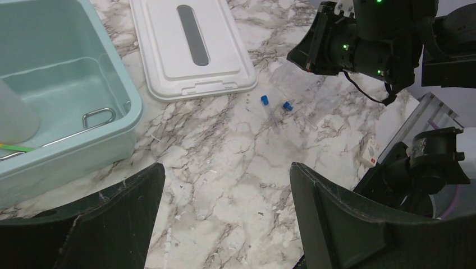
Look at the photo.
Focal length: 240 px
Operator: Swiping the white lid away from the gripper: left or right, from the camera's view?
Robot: Left
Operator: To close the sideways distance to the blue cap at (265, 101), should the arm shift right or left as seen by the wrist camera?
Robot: Right
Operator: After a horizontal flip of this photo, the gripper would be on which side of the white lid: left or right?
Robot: Left
